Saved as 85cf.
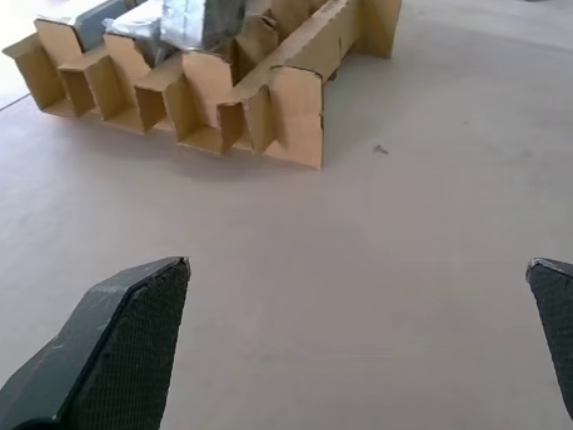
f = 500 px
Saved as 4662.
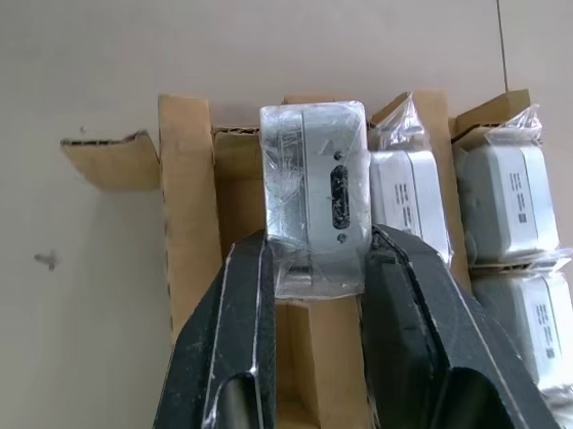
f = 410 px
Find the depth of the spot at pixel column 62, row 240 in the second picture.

The camera is 15.9 centimetres from the spot at pixel column 62, row 240 in the second picture.

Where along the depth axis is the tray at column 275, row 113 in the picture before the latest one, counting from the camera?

24.0 centimetres, roughly.

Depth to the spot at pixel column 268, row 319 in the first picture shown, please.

Roughly 17.8 centimetres.

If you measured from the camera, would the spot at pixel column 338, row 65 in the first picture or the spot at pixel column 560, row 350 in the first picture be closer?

The spot at pixel column 560, row 350 in the first picture is closest.

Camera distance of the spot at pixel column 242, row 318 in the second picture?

6.4 centimetres from the camera.

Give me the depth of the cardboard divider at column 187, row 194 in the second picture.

13.2 centimetres from the camera.

